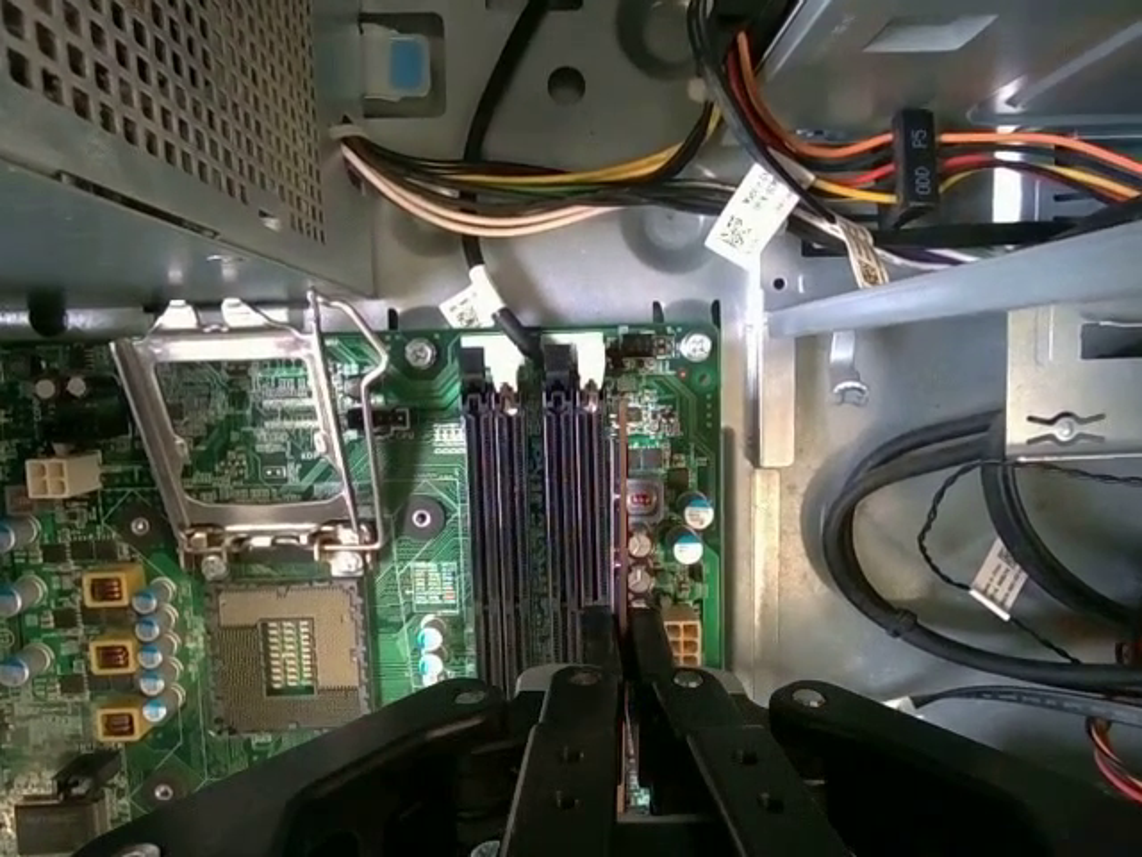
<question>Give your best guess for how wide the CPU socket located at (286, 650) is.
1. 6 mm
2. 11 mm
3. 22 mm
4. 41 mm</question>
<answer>4</answer>
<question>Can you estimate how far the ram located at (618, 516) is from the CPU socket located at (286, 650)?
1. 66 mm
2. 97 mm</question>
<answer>2</answer>
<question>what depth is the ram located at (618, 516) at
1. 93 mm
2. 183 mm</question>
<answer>2</answer>
